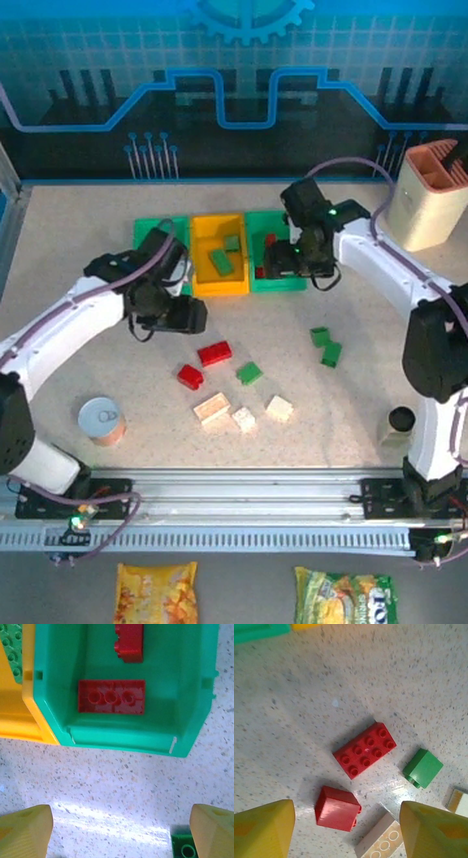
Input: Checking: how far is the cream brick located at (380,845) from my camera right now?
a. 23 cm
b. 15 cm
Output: a
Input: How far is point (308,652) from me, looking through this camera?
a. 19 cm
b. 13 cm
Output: a
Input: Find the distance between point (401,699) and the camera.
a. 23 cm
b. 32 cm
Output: a
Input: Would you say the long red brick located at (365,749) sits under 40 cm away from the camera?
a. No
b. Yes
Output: b
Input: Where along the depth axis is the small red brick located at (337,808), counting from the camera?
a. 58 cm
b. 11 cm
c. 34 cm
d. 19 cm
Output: d
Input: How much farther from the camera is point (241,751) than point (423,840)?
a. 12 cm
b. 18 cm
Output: a
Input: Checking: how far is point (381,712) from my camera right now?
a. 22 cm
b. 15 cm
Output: a
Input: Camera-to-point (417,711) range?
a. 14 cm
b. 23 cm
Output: b
